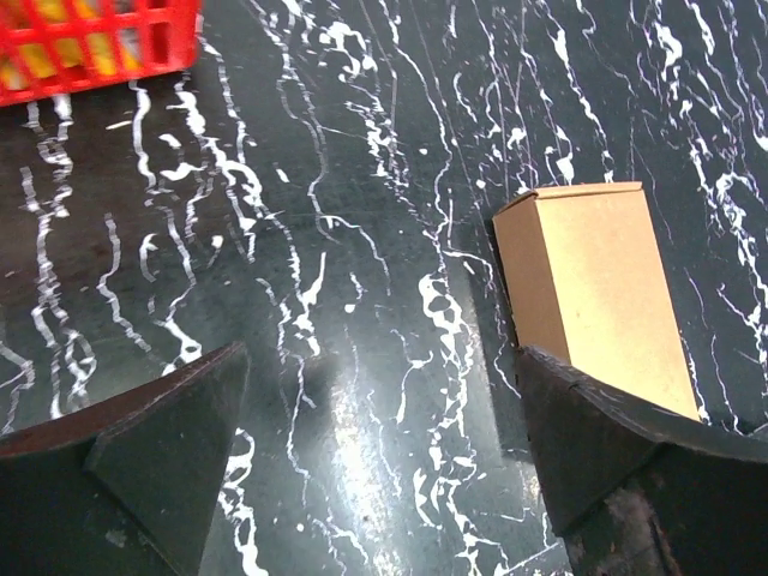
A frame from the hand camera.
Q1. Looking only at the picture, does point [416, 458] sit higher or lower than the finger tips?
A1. lower

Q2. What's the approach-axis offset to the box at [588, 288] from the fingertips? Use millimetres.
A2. 112 millimetres

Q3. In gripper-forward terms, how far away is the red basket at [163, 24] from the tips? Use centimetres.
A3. 17.5 centimetres

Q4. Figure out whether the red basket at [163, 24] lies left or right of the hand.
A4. left

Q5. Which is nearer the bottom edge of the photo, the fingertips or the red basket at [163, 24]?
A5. the fingertips

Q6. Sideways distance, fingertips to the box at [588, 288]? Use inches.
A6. right: 5.1 inches

